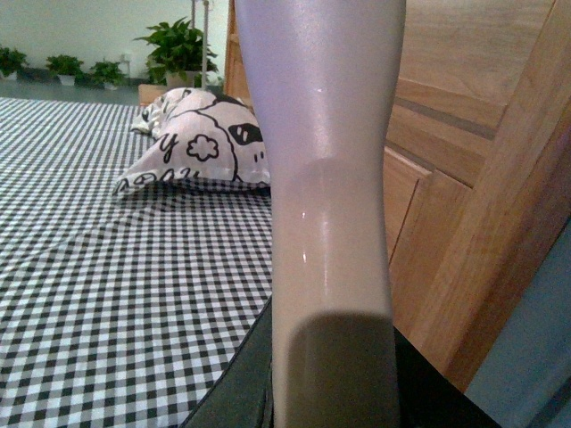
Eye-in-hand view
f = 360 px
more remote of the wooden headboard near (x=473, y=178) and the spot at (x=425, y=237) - the spot at (x=425, y=237)
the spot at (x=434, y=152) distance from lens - 422 millimetres
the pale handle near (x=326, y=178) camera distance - 73 millimetres
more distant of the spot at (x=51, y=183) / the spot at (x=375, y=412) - the spot at (x=51, y=183)
